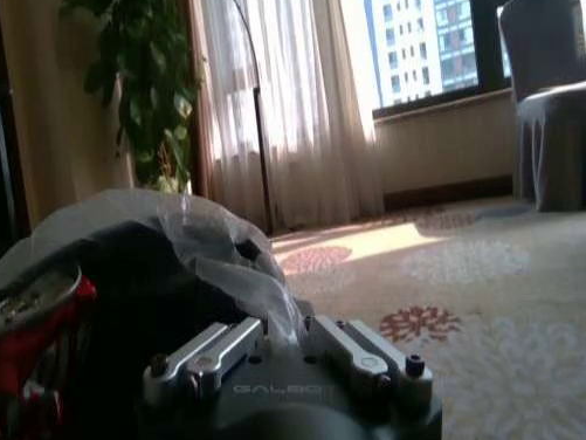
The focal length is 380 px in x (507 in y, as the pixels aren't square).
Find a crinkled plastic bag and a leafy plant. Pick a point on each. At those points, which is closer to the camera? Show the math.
Crinkled plastic bag: at (201, 231), depth ≈ 22.3 cm
Leafy plant: at (145, 52), depth ≈ 225.3 cm
Depths: 22.3 < 225.3
Answer: crinkled plastic bag
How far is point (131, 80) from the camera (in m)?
2.237
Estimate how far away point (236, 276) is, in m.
0.214
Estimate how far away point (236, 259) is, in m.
0.223
